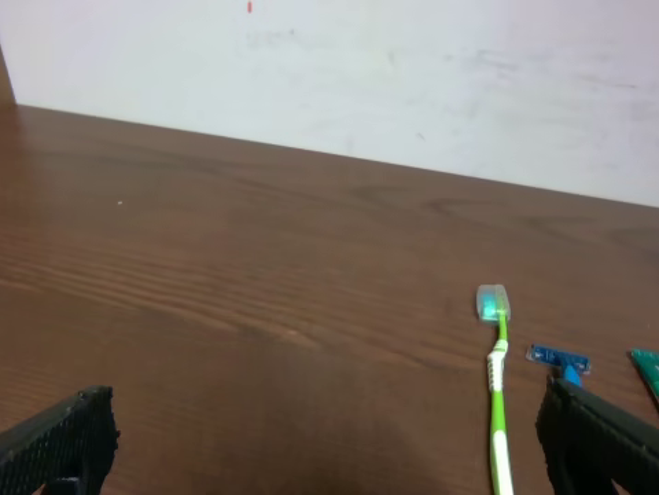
Q1. Sideways distance, fingertips to the toothbrush at pixel [494, 307]? Give it in mm. No need to be exact.
A1. right 141

